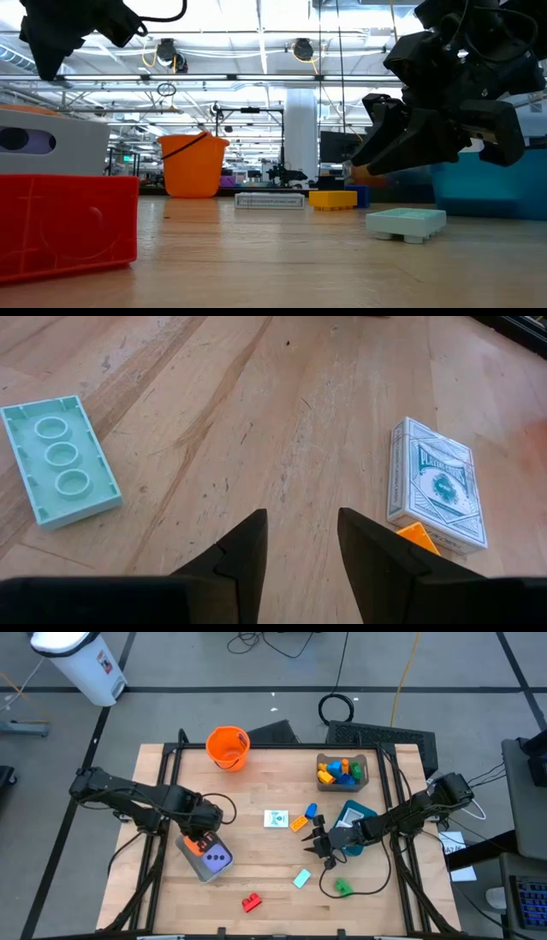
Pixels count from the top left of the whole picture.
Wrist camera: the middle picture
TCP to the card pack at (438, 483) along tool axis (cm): 8.4
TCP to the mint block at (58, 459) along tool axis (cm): 2.6
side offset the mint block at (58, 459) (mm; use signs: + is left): 112
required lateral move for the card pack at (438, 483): right
